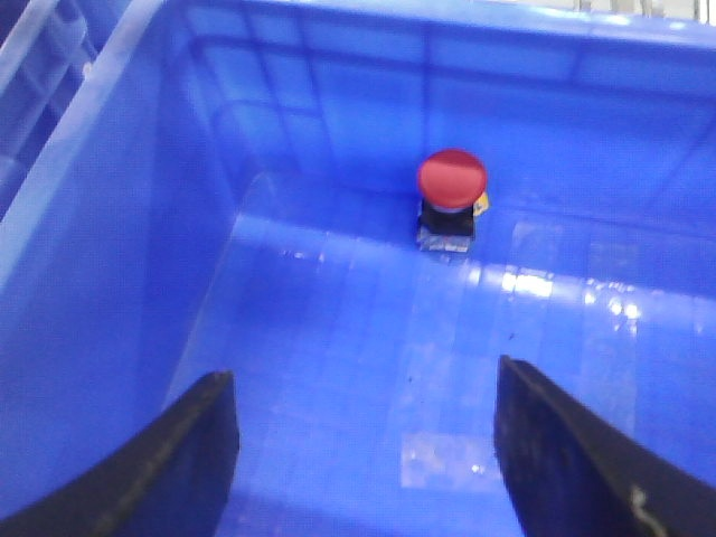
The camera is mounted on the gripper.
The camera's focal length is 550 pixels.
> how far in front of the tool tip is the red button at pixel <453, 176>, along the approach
198 mm.
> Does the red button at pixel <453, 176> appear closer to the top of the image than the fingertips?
Yes.
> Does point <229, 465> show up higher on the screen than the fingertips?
No.
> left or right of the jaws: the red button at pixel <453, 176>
Right.
